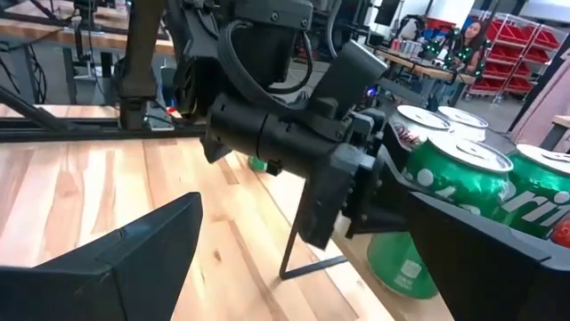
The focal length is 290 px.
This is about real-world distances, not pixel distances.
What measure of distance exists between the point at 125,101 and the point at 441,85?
10.481 feet

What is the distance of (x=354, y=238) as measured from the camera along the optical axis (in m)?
0.293

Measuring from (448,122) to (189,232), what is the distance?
11.10 inches

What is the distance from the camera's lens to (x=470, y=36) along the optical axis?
310.9 cm

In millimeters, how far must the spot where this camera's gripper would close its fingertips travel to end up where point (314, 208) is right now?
42

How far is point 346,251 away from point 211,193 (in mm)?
322

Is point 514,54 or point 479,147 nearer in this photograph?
point 479,147

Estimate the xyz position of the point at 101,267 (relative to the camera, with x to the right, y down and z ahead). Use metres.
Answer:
(-0.036, 0.022, 0.057)

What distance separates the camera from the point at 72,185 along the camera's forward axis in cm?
48.1

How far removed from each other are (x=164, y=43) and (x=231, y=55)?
3.386 ft

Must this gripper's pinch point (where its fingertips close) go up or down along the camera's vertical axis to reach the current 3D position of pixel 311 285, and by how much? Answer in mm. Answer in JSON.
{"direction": "down", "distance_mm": 162}

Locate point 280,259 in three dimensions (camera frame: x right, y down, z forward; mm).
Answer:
(-5, 153, 437)

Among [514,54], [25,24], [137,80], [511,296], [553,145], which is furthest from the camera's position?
[514,54]

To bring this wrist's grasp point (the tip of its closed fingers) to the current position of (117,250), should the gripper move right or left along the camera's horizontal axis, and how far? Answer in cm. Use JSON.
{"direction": "left", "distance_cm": 4.8}

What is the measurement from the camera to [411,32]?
344.8 cm

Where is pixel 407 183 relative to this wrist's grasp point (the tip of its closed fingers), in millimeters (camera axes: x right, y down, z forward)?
(66, -3, 70)

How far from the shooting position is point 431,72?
9.343 ft

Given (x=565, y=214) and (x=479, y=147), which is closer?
(x=479, y=147)

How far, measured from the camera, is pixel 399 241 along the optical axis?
22.1cm

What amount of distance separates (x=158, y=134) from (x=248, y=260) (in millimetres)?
396

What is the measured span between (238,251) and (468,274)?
15.42 inches

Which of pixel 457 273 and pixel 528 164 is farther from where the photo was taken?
pixel 528 164

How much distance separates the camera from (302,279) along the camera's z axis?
413 mm

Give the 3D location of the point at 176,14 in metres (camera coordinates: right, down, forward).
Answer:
(-0.107, -0.143, 0.288)

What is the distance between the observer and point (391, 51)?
131.39 inches

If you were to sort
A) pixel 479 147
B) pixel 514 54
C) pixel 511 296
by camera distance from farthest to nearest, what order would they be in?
1. pixel 514 54
2. pixel 479 147
3. pixel 511 296

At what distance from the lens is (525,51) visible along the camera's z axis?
4890 millimetres
